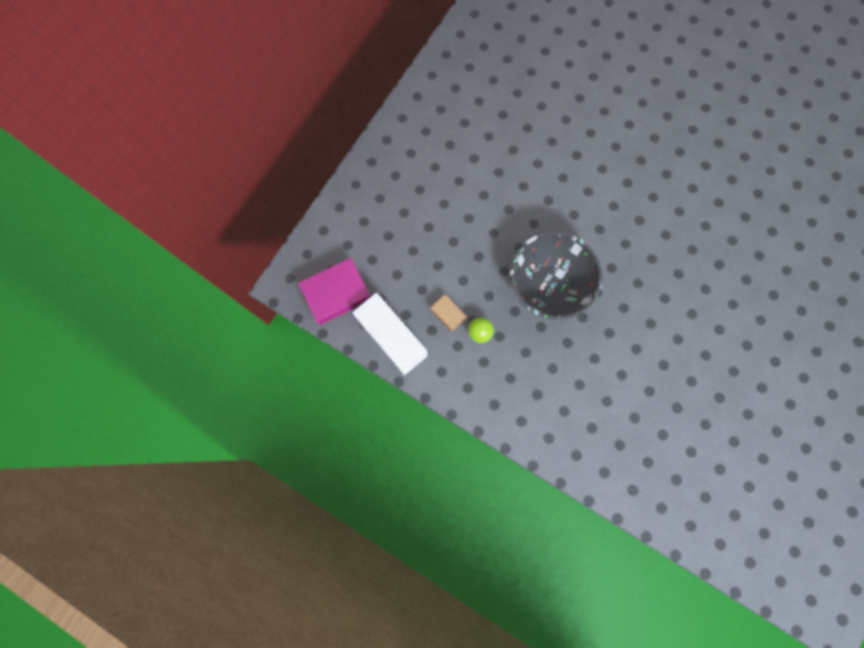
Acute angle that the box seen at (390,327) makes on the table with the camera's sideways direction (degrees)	49
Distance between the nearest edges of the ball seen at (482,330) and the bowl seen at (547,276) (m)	0.062
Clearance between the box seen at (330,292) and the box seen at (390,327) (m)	0.011
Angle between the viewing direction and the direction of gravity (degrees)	12
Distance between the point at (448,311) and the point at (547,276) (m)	0.189
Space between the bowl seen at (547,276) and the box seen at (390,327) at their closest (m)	0.176
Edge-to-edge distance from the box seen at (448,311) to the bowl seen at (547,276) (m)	0.093
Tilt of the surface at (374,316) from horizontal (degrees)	0
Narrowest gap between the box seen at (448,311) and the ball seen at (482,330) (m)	0.013
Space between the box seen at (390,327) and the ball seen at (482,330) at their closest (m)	0.080
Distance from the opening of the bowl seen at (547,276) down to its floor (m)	0.061
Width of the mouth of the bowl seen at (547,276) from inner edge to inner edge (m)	0.143
